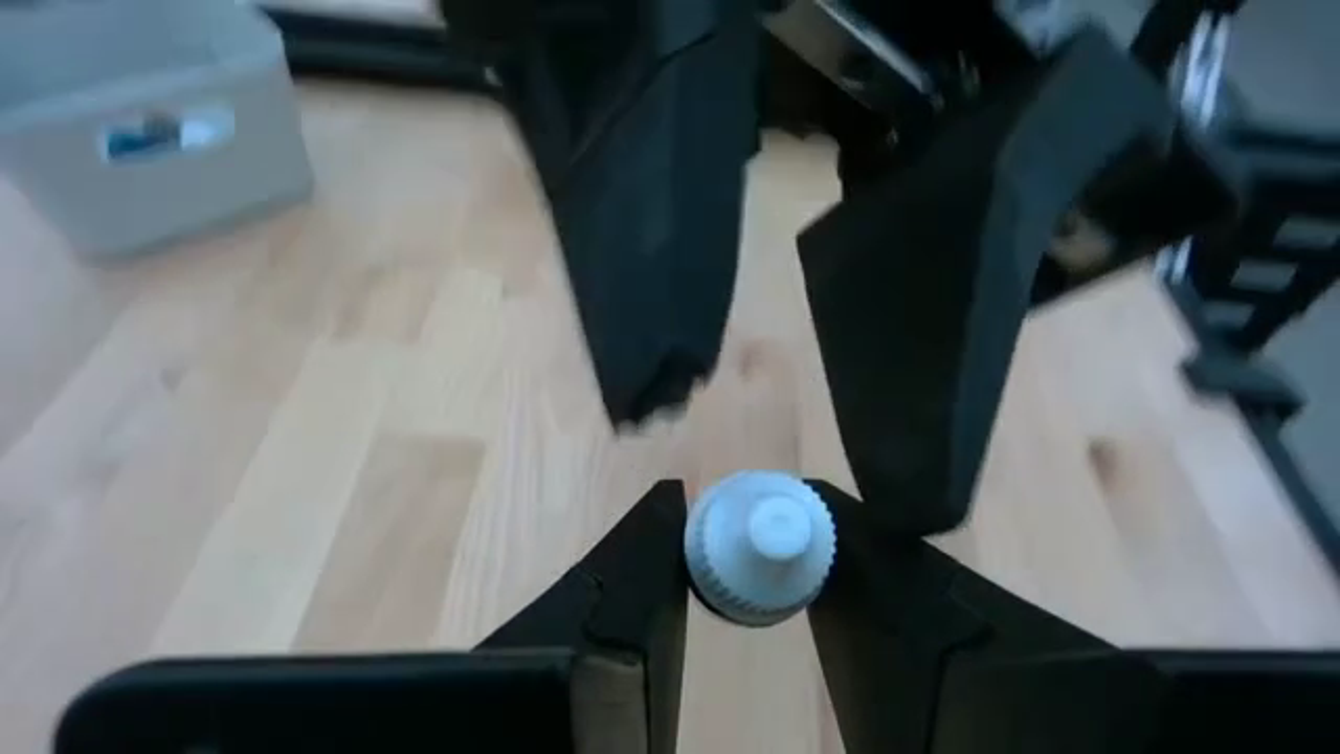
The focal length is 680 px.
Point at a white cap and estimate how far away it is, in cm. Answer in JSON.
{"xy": [761, 541], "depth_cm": 8.4}
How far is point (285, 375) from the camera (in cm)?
30.9
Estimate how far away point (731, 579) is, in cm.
8.4
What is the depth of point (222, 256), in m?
0.353
